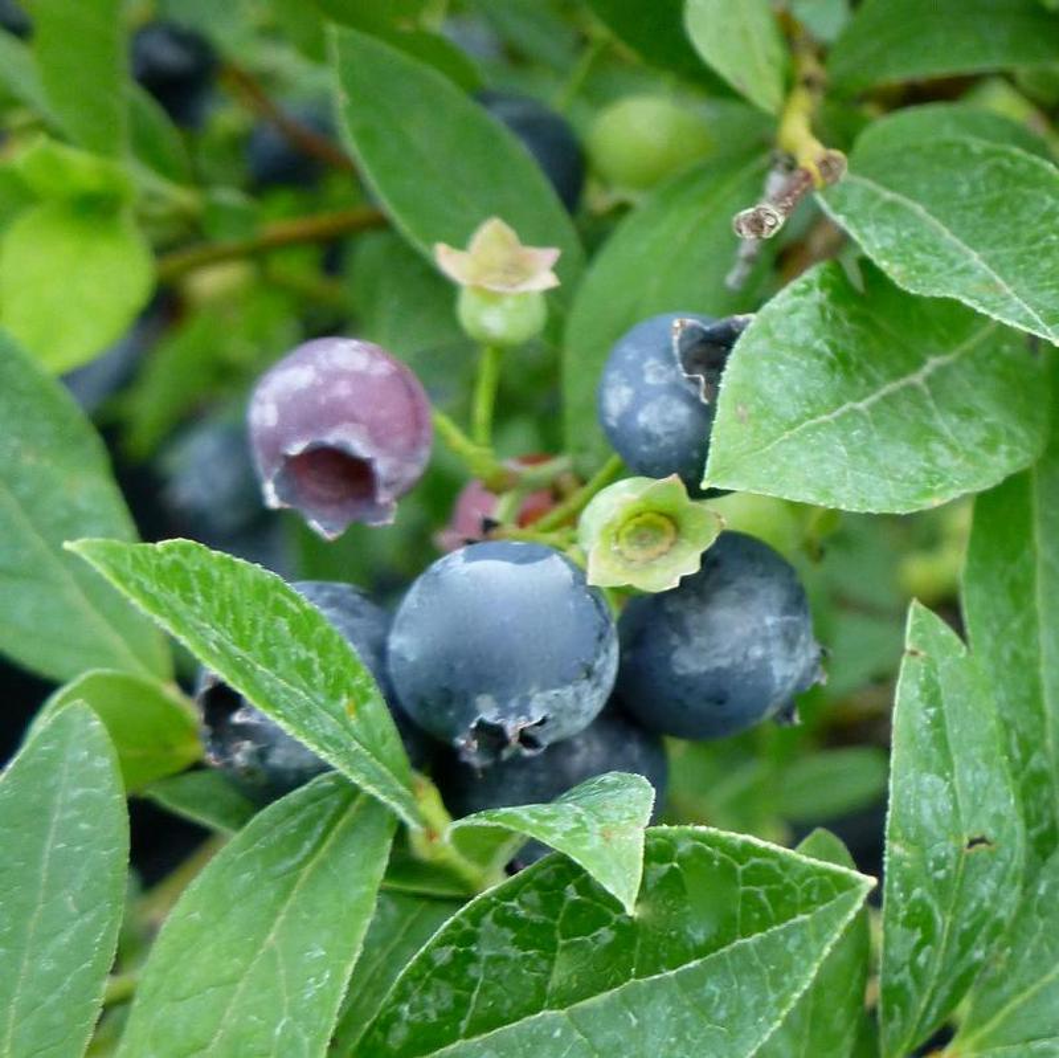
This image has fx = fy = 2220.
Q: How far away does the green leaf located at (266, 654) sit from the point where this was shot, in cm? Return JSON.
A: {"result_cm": 12.9}
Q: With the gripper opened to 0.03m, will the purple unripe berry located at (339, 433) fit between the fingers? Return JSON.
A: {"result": true}
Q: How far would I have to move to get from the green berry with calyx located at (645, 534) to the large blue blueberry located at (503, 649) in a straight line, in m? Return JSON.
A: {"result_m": 0.013}
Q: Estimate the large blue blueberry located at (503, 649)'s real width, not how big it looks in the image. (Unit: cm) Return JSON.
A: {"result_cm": 1.4}
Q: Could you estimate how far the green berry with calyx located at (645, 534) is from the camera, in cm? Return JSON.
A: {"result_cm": 13.9}
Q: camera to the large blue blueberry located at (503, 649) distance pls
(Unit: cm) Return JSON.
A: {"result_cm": 13.3}
